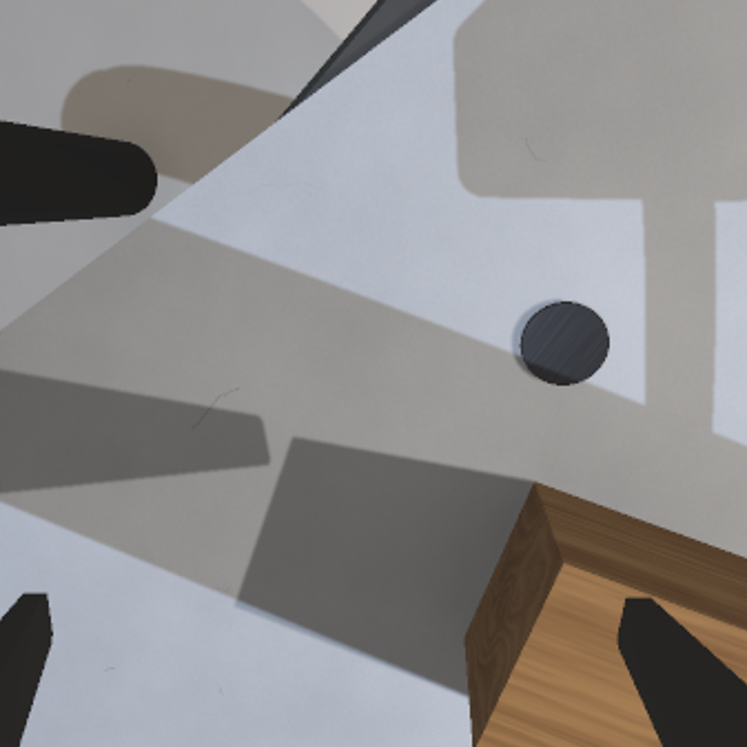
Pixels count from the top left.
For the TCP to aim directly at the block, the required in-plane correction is 5.3 centimetres right and 2.3 centimetres down.
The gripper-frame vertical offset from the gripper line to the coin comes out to 3.0 centimetres up.
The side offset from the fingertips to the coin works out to 6.1 centimetres right.
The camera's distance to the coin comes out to 20.4 centimetres.
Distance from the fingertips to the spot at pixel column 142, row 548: 10.2 centimetres.
